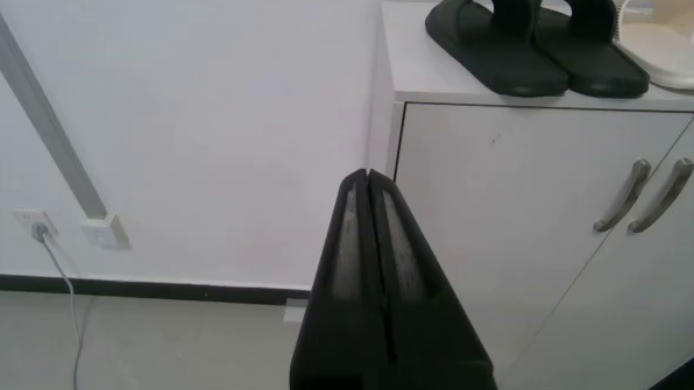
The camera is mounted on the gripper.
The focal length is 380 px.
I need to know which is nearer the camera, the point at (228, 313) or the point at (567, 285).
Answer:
point at (567, 285)
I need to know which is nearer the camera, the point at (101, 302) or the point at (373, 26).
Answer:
point at (373, 26)
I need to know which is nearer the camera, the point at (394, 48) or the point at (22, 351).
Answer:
point at (394, 48)
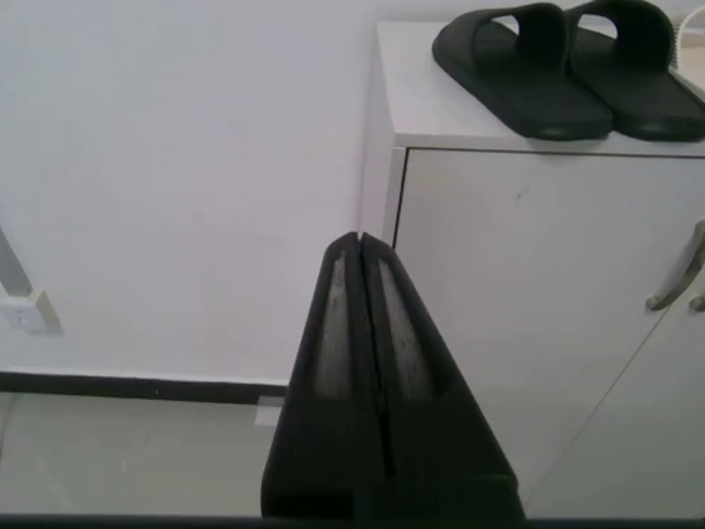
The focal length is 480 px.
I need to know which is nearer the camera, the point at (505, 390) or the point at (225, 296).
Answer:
point at (505, 390)
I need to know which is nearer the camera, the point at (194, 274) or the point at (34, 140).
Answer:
point at (34, 140)
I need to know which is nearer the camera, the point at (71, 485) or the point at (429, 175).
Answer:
point at (429, 175)
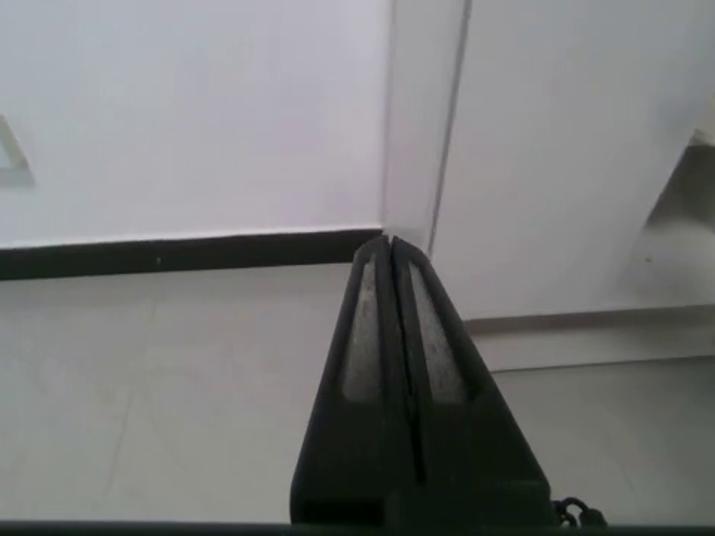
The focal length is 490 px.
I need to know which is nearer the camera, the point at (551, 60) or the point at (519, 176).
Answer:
point at (551, 60)
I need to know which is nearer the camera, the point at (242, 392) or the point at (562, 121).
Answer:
point at (562, 121)
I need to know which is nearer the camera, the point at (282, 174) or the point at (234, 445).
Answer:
point at (234, 445)
